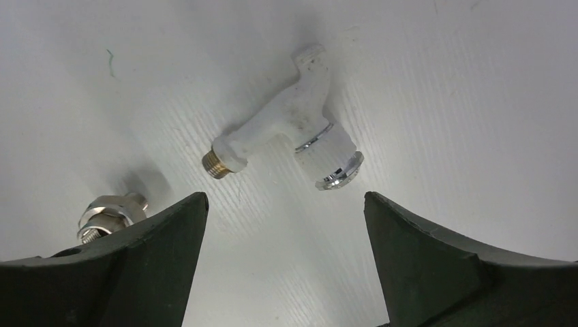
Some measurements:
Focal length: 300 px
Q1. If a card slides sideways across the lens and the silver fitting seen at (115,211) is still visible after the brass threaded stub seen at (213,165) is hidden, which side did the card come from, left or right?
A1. Right

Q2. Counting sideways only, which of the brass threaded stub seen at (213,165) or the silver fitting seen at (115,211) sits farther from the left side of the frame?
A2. The brass threaded stub

